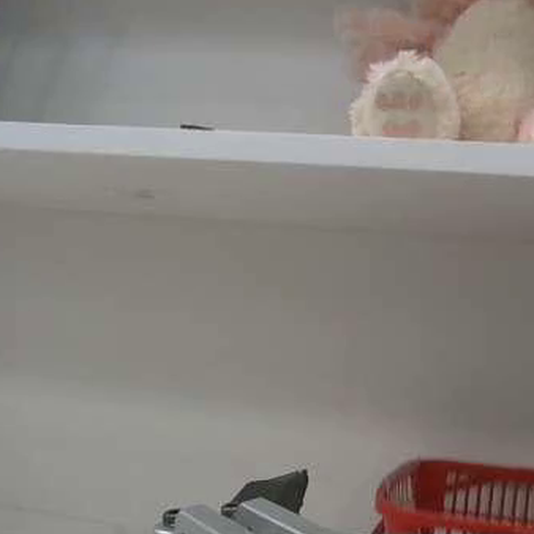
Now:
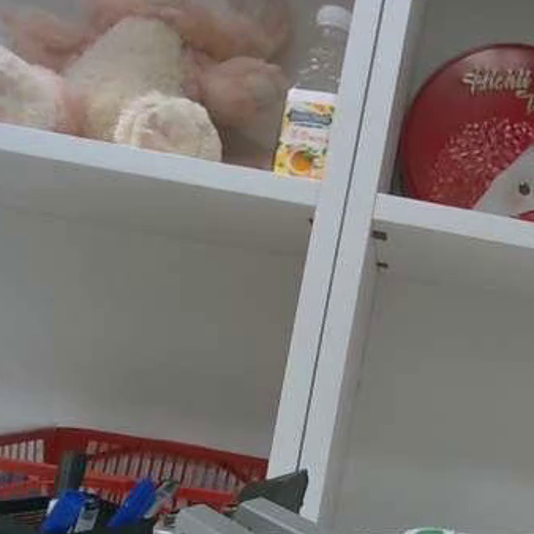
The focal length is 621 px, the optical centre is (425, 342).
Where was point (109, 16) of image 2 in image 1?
[456, 3]
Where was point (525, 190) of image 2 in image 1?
out of view
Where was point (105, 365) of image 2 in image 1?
[451, 389]
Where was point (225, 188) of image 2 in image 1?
out of view
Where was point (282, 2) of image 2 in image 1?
out of view
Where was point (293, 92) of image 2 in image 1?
out of view
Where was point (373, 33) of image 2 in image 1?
out of view
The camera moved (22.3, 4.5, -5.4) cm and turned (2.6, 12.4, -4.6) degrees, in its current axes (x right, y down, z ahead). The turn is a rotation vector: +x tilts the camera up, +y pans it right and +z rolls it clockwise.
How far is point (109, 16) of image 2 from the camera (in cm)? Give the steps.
In image 1: (456, 3)
Lens distortion: small
Without the rotation = (456, 3) rotated by (-2.6, -12.4, 4.6) degrees = (347, 34)
Parallax in x = 347 − 109 = 238 px
Pixels from centre = 347 − 425 = -78 px
Depth = (focal length × move right − pixels from centre × move ahead) ÷ parallax = (621 × 22.3 − (-78) × (-5.4)) ÷ 238 = (13848.3 − 421.2) ÷ 238 = 13427.1 ÷ 238 = 56.4 cm
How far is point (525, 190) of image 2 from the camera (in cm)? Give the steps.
In image 1: out of view, so can't triangulate
Depth ≈ 58.9 cm
